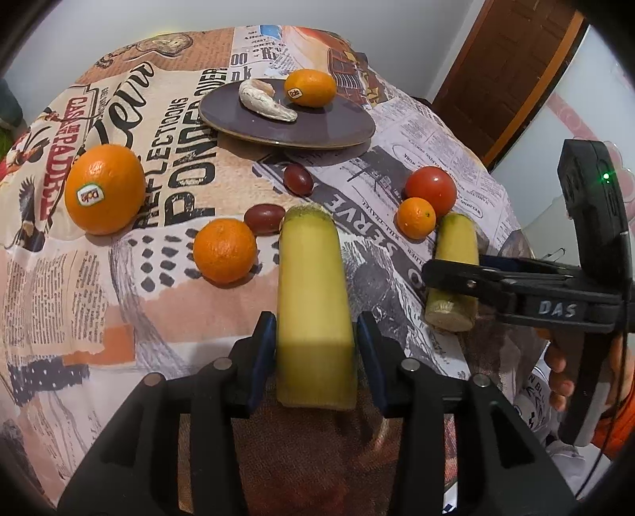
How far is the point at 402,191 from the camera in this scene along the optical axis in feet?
0.710

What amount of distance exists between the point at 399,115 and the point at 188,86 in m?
0.311

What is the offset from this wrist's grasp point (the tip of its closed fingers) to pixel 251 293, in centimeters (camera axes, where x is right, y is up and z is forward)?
(-3.8, 1.3, 0.4)

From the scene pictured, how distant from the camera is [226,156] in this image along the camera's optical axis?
0.186 m

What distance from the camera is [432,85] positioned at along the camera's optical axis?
1.621m

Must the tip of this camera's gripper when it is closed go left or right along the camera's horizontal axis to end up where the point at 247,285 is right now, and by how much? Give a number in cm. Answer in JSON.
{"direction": "left", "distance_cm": 4.1}

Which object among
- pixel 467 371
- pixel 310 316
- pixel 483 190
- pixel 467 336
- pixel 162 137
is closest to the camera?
pixel 310 316

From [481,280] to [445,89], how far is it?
7.435 feet

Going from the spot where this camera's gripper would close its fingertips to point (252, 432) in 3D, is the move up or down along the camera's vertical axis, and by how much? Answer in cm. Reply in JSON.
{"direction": "down", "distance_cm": 4.5}

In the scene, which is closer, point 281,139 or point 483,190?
point 281,139

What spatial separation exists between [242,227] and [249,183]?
0.211ft

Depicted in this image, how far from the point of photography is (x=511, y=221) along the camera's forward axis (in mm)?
243

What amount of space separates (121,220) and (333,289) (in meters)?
0.149

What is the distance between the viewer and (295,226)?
0.134 meters

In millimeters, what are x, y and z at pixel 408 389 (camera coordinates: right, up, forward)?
(29, -43, 66)

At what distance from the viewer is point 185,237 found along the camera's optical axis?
14.5 centimetres

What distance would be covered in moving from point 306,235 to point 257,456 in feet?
0.372

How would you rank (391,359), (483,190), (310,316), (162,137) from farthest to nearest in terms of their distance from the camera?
(483,190), (162,137), (310,316), (391,359)

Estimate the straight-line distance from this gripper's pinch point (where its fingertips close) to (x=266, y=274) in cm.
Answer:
4.1

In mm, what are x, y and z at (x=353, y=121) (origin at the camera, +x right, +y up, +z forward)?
(40, 155, 249)

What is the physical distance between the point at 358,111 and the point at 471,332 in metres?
0.269

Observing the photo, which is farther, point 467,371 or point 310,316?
point 467,371

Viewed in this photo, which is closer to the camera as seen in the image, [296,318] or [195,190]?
[296,318]

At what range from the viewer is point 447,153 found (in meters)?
0.291

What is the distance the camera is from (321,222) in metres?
0.137

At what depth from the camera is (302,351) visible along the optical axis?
9.2 cm

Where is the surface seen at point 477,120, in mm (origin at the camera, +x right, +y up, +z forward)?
(1274, 1088, 1420)
